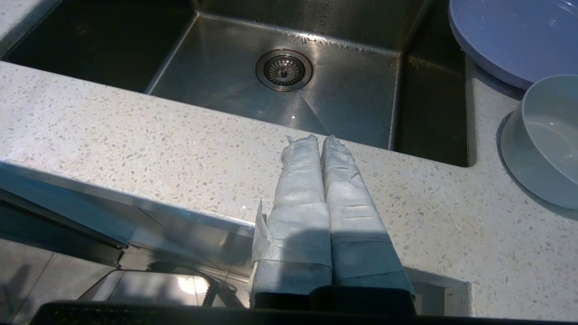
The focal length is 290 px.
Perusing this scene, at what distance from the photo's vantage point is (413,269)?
0.709 feet

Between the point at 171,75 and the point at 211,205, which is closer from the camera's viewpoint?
the point at 211,205

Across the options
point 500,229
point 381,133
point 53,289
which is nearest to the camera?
point 500,229

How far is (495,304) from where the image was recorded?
0.673ft

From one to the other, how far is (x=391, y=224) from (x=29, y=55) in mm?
445

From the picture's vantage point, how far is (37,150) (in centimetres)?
25.0

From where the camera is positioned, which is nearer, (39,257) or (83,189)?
(83,189)

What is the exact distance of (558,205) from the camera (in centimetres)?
23.6

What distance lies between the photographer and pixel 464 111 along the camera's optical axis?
0.30 m

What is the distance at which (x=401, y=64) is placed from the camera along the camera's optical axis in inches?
24.71

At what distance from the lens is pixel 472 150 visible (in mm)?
274

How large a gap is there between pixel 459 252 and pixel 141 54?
0.57 m

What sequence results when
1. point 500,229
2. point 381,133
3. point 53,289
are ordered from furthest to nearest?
point 53,289, point 381,133, point 500,229

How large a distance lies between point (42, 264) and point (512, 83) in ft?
4.26

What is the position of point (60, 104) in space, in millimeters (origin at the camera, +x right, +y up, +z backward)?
(-217, 54, -273)

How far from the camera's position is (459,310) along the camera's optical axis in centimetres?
21.5

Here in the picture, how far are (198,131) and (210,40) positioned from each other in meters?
0.47

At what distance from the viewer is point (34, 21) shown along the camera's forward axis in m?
0.34

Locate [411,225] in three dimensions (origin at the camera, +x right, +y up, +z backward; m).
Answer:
(0.095, -0.049, -0.231)

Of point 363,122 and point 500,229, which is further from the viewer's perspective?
point 363,122

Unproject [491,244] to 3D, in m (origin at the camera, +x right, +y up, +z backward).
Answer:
(0.156, -0.064, -0.226)

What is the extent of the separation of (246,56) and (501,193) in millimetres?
538

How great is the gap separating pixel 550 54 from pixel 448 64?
0.340 ft
